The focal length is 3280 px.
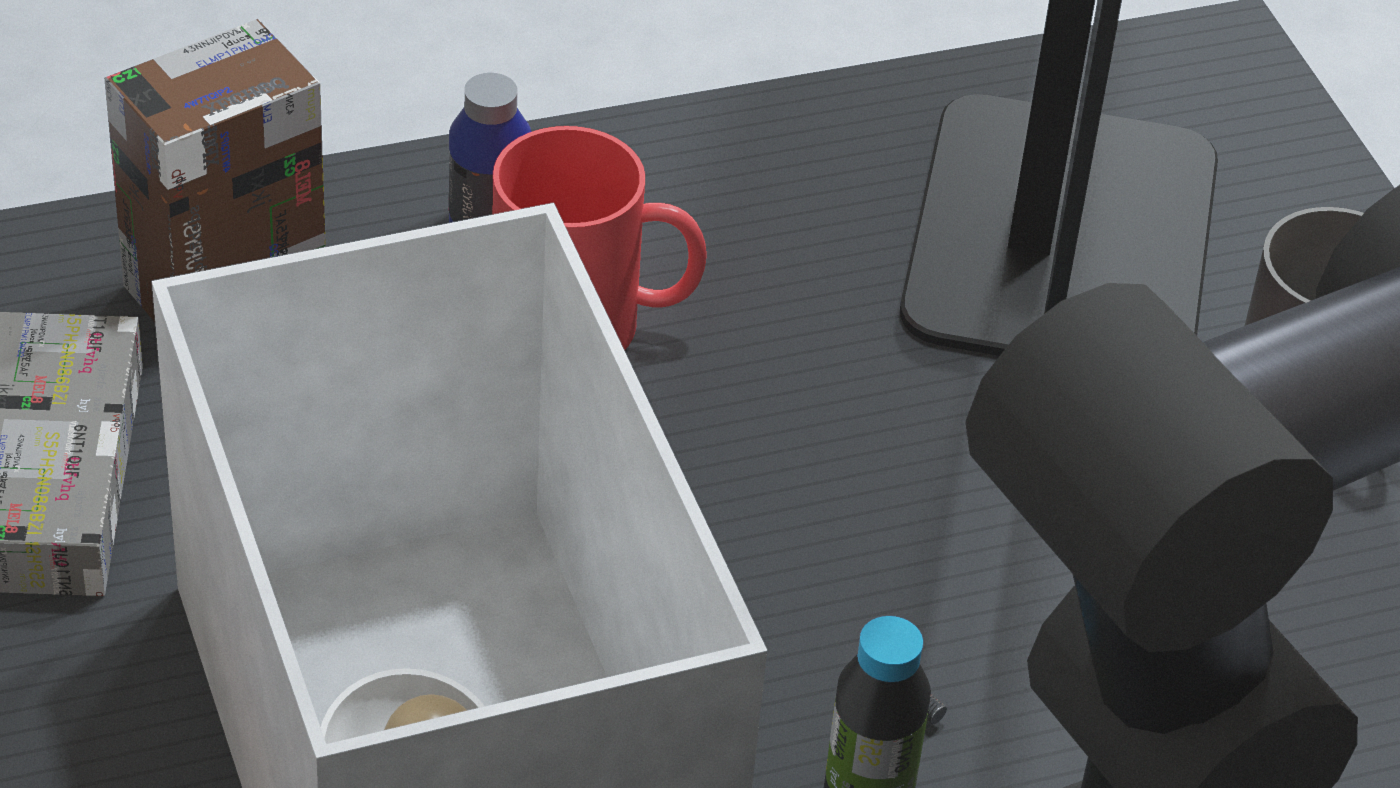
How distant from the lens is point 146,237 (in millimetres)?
1804

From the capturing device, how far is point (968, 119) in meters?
1.999

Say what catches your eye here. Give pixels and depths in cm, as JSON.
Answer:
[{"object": "monitor", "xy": [1016, 211], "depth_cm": 189.9}]

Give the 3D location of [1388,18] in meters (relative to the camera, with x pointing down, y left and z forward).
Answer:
(-0.411, -0.754, 3.595)

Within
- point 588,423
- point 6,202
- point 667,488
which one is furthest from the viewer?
point 6,202

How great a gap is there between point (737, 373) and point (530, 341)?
0.696 ft

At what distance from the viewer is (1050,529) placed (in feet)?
4.286

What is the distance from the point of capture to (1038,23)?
3554 millimetres

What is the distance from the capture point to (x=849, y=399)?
1.838 metres

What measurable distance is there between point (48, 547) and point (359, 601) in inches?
6.36

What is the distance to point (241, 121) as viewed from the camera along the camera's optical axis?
1.748 metres

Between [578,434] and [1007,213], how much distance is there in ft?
1.347

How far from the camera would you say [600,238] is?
1774 mm

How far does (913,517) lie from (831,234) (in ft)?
0.748

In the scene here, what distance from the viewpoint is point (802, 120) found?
78.95 inches

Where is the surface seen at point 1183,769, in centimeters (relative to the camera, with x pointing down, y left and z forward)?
(16.2, -20.8, 141.3)

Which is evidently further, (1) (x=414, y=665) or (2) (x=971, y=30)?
(2) (x=971, y=30)

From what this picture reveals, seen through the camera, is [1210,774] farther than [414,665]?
No
